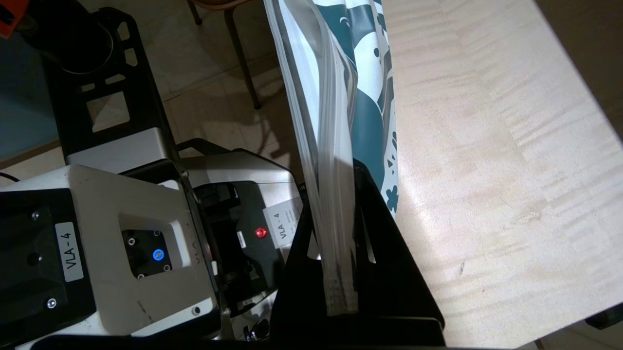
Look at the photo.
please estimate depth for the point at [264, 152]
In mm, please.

I'd say 1070 millimetres.

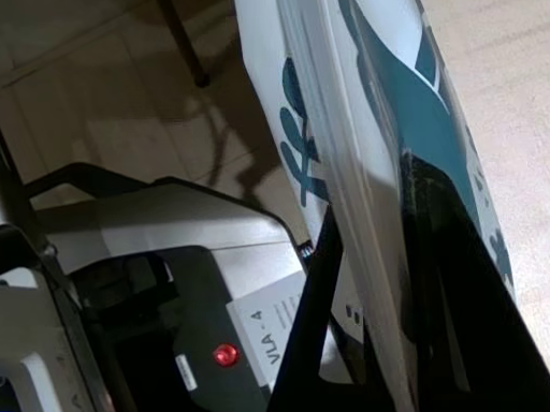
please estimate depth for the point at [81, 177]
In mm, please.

I'd say 905 millimetres.

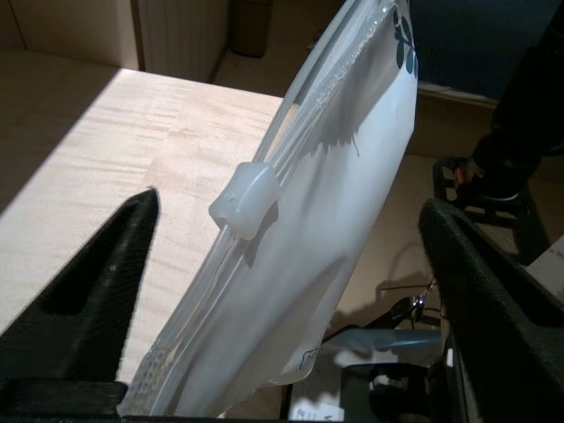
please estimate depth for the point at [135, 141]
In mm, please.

I'd say 328 millimetres.

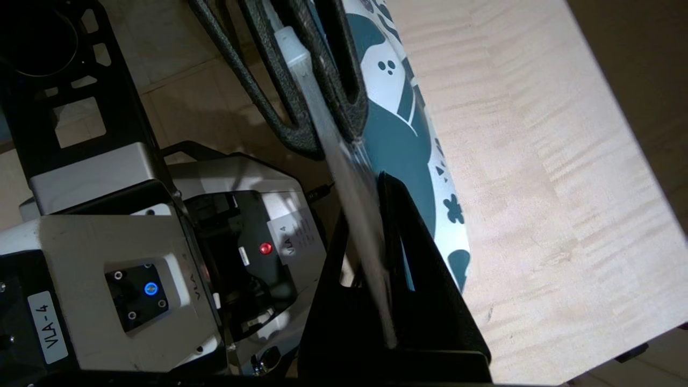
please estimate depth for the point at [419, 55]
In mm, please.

I'd say 280 millimetres.

